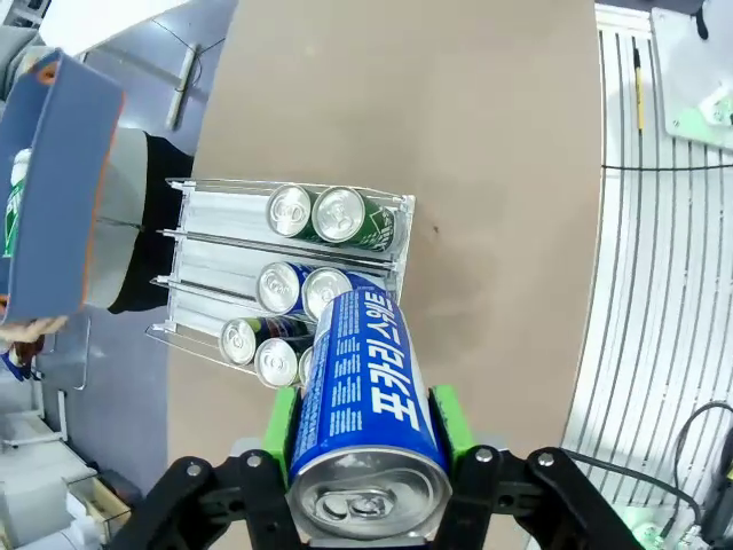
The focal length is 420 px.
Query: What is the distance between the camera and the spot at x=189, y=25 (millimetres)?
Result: 1877 mm
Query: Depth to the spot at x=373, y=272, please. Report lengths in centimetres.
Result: 49.3 cm
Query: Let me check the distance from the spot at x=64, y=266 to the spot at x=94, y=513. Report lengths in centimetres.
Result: 214.2 cm
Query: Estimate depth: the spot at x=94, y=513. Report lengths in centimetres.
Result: 160.0 cm
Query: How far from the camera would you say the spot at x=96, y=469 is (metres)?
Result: 2.029 m
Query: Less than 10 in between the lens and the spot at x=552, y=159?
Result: no
